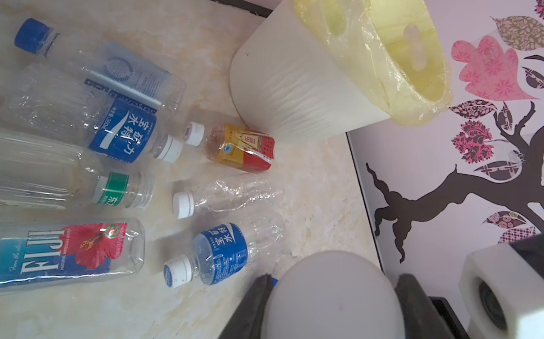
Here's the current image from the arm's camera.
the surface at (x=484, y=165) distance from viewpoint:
52.7 cm.
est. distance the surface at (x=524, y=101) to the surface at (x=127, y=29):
68.9 cm.
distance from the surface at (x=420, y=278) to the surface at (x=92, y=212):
67.4 cm.
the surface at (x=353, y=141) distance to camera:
78.1 cm.
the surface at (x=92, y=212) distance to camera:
38.2 cm.
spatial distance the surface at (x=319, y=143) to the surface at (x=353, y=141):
18.5 cm.
